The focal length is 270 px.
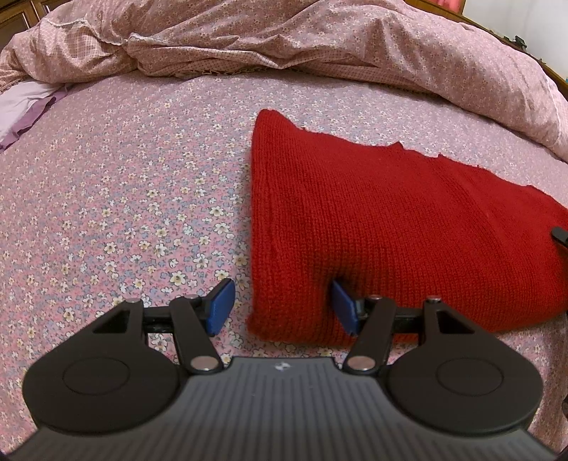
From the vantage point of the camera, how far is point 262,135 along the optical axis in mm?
229

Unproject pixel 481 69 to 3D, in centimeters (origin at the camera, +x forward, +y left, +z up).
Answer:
(36.4, -41.1, 32.0)

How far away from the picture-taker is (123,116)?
0.33 metres

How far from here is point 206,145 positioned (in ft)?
0.96

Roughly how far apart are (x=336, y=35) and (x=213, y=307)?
45.7cm

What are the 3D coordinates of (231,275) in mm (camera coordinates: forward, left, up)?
(192, 39, -38)

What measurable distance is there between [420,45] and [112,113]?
0.55m

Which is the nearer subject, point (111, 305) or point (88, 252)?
point (111, 305)

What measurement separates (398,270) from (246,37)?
0.45m

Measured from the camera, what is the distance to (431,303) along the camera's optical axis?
9.0 cm

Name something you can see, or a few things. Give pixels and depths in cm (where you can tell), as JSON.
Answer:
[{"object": "pale purple cloth", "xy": [21, 110]}, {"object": "floral bedsheet", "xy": [124, 195], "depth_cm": 23.2}, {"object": "red knitted garment", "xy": [373, 227]}, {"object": "crumpled pink duvet", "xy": [320, 43], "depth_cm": 36.6}]

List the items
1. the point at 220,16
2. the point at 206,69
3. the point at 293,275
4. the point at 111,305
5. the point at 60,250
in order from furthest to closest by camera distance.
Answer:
the point at 206,69, the point at 220,16, the point at 60,250, the point at 111,305, the point at 293,275

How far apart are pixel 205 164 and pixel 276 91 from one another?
0.20 meters

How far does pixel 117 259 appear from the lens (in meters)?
0.19

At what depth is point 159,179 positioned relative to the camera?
9.79 inches

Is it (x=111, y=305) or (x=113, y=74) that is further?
(x=113, y=74)

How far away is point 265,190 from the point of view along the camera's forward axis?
0.594ft

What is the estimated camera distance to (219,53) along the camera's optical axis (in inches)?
14.87
